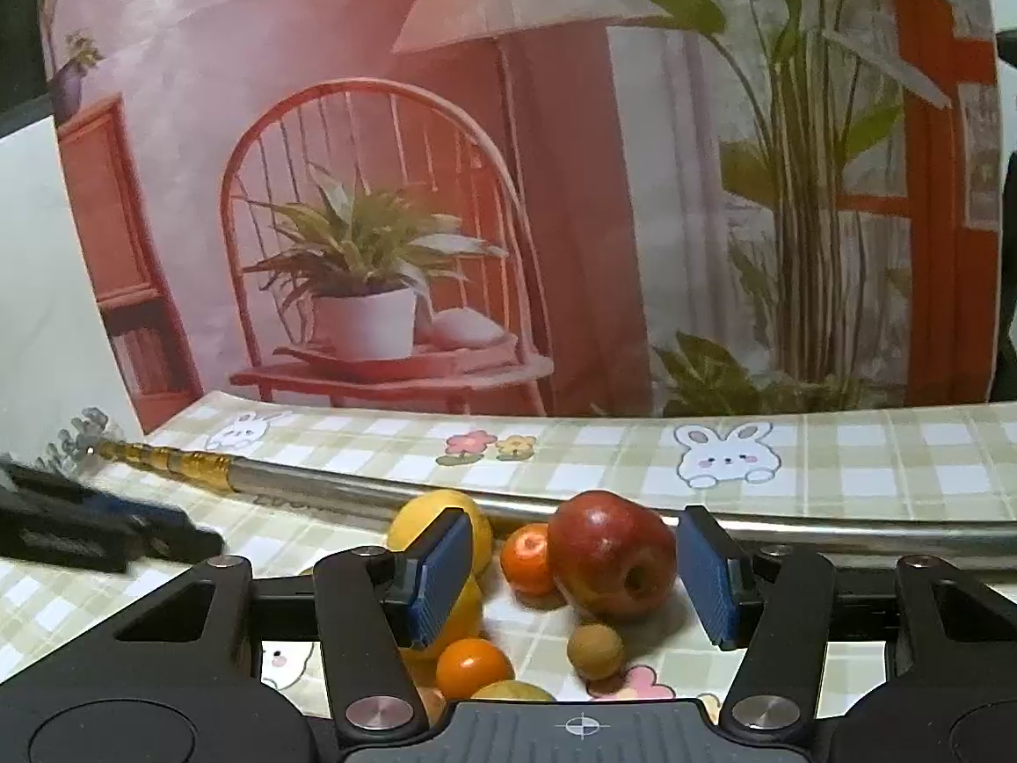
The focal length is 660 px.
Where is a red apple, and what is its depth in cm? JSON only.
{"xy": [612, 551], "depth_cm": 29.8}
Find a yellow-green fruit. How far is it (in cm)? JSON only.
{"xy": [592, 650], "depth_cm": 28.7}
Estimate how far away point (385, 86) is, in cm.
64.7
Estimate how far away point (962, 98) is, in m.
0.533
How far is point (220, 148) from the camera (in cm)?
71.1
